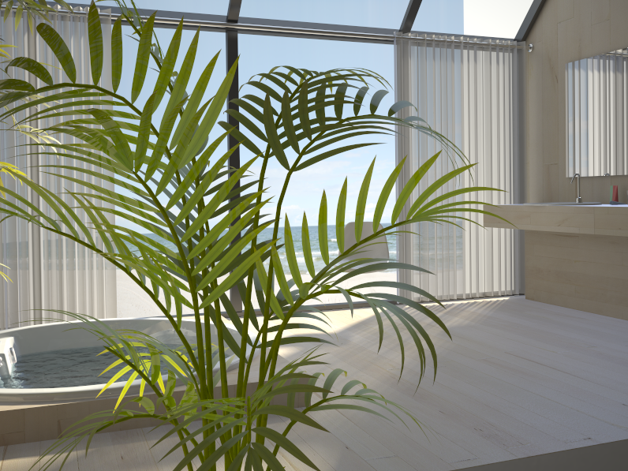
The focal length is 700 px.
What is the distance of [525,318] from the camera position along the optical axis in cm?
483

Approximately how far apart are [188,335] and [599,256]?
114 inches

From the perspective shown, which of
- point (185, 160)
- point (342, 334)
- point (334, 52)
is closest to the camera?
point (185, 160)

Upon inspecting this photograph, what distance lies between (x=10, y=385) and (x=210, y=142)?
12.3m

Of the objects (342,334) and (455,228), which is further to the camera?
(455,228)

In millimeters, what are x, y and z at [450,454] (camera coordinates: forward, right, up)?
(2352, 453, -729)

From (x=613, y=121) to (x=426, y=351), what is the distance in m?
2.29

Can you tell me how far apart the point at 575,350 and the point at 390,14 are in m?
13.0

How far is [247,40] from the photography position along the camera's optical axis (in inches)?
599

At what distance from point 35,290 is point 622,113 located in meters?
4.10

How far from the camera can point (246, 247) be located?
15.5 metres

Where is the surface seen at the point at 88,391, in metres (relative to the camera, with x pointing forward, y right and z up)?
(2.62, -0.84, -0.58)

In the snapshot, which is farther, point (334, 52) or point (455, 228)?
point (334, 52)

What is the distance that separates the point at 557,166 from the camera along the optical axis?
546 centimetres

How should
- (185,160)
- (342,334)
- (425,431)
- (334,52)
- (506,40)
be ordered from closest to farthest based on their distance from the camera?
(185,160) < (425,431) < (342,334) < (506,40) < (334,52)

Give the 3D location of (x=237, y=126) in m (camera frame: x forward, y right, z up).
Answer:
(4.97, -0.54, 0.78)

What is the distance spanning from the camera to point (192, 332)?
4.02 m

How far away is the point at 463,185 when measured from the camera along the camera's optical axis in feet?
18.0

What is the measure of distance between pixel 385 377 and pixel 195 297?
2.35 meters

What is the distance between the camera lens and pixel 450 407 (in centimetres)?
286

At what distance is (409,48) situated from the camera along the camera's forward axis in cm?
528

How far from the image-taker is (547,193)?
18.3 feet

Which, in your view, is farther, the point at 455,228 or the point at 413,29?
the point at 413,29
